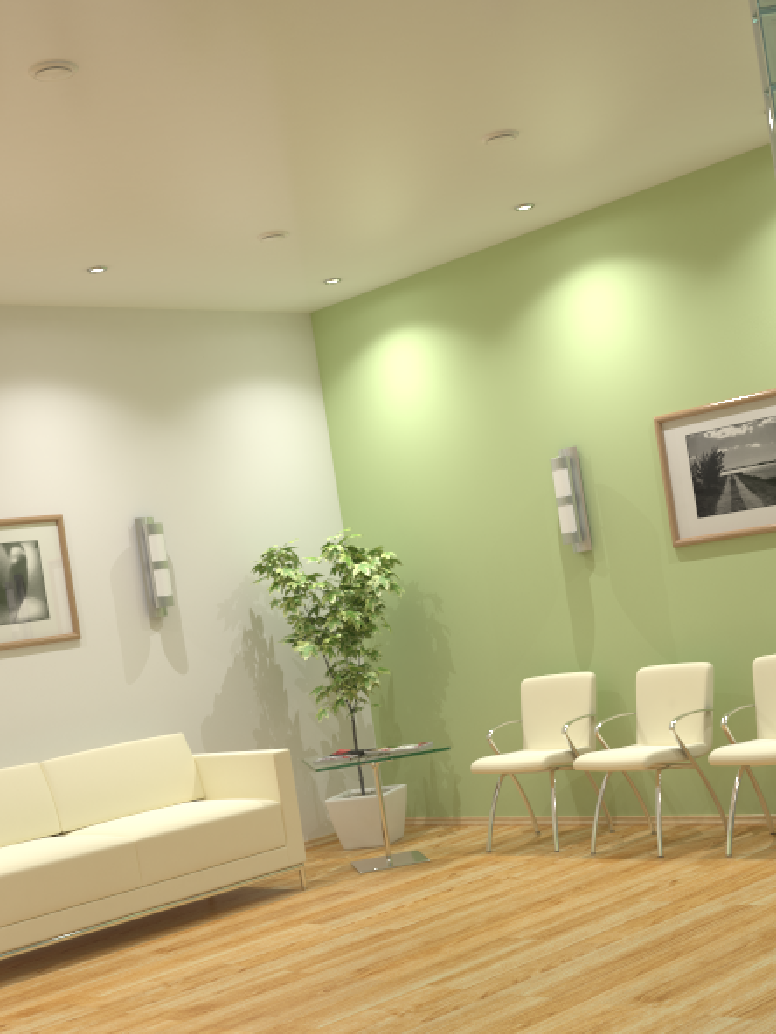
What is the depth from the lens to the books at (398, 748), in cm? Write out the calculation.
Edge pixels: (363, 754), (432, 745)
Real size parallel to the image plane ≈ 38.3 cm
Apparent size = √((432 − 363)² + (754 − 745)²) = 70 px
Focal length ≈ 1550 px
Distance = focal length × real size / apparent size = 1550 × 38.3 / 70 = 848.1 cm
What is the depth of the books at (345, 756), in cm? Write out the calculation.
Edge pixels: (314, 758), (369, 759)
Real size parallel to the image plane ≈ 30.4 cm
Apparent size = √((369 − 314)² + (759 − 758)²) = 55 px
Distance = focal length × real size / apparent size = 1550 × 30.4 / 55 = 856.7 cm
